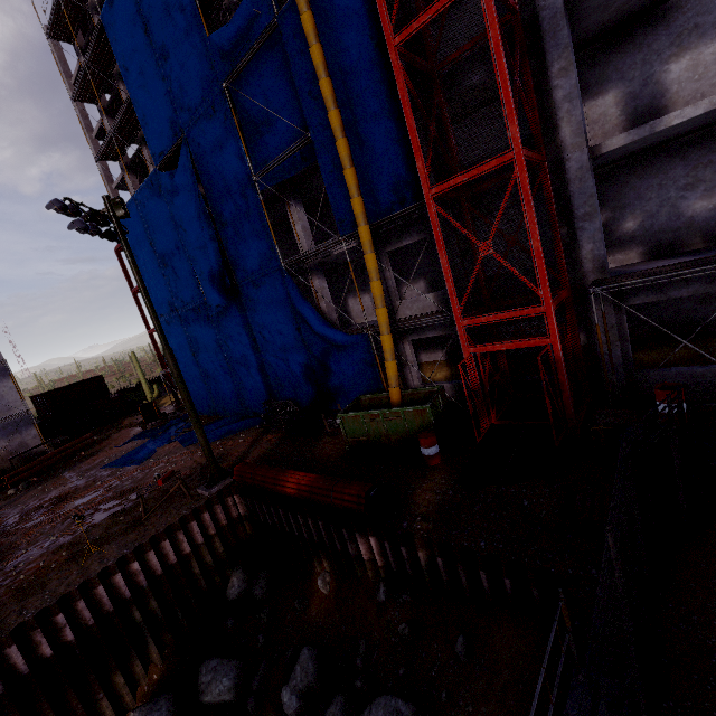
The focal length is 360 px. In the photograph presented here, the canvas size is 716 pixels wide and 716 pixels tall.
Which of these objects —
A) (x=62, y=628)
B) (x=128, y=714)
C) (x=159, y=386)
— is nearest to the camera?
(x=62, y=628)

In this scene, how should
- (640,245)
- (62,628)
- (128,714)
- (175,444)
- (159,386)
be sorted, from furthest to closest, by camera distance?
(159,386) > (175,444) > (640,245) > (128,714) > (62,628)

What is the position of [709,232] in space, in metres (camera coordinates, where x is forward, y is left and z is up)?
(12.16, -11.95, 4.28)

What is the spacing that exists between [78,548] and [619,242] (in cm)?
2287

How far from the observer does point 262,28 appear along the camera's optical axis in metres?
13.4

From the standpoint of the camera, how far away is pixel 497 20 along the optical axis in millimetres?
8367

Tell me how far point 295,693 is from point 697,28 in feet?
72.7

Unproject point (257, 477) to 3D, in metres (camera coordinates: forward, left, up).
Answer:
(12.76, 3.57, -4.25)

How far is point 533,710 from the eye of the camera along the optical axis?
3.58 m

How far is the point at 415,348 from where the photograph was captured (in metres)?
21.0

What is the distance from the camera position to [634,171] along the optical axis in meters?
12.8

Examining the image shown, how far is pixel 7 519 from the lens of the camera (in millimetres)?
18141

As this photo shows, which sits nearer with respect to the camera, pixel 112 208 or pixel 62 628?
pixel 62 628

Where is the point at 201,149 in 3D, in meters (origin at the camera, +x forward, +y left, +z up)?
(17.92, 7.81, 10.45)

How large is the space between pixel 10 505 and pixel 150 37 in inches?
1027

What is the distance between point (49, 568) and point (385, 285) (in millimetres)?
15850

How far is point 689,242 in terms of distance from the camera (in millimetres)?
12547

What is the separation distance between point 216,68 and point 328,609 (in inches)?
840

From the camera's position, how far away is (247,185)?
1672 centimetres

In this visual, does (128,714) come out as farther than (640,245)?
No

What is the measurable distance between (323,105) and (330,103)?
2.98ft

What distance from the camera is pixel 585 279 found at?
36.9 ft
